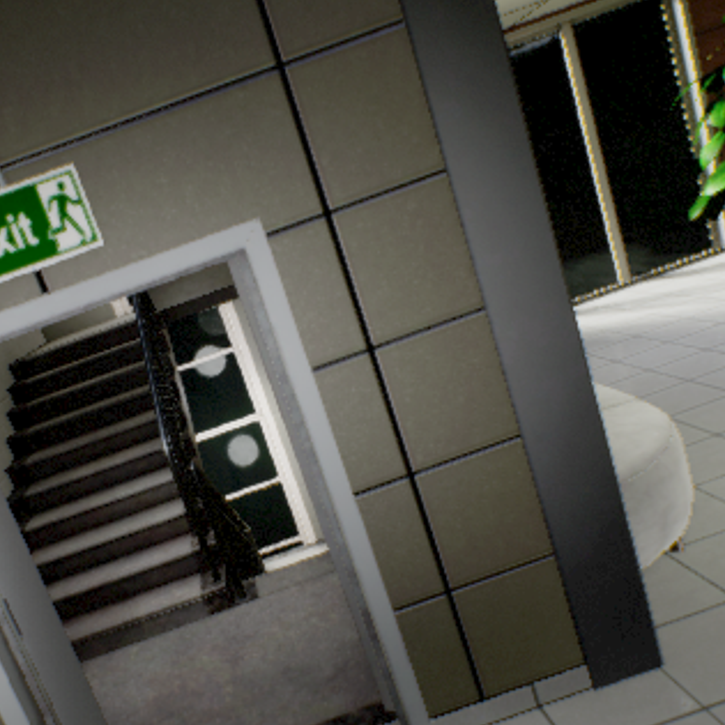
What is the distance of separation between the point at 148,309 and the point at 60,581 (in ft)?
8.17

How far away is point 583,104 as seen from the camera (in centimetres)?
938

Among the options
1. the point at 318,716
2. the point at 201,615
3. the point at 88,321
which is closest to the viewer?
the point at 318,716

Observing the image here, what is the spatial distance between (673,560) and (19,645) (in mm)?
3038

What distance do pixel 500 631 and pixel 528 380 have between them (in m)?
1.01

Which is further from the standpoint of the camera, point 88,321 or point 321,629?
point 88,321

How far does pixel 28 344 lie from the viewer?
743 cm

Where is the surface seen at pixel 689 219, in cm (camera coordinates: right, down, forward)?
(355, -157, 912)

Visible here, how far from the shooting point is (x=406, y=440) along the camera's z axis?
9.08ft

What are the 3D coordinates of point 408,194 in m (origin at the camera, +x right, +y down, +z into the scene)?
(0.13, -0.57, 2.64)

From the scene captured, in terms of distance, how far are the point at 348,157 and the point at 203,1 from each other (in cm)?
68

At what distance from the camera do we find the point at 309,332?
263cm

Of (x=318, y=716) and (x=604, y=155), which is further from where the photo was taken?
(x=604, y=155)

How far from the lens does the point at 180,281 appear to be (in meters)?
6.32

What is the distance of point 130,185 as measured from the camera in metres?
2.42

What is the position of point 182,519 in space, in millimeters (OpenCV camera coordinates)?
(-1274, 1097, 4943)

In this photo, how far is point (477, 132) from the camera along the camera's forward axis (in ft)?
8.62

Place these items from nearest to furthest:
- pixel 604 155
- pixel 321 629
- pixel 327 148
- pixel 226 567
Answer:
pixel 327 148 < pixel 321 629 < pixel 226 567 < pixel 604 155

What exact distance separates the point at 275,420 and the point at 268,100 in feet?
22.1

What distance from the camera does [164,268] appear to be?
97.0 inches

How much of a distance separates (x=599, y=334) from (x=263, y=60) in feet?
20.4

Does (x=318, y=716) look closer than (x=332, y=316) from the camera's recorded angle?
No

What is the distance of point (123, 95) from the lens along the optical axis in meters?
2.37
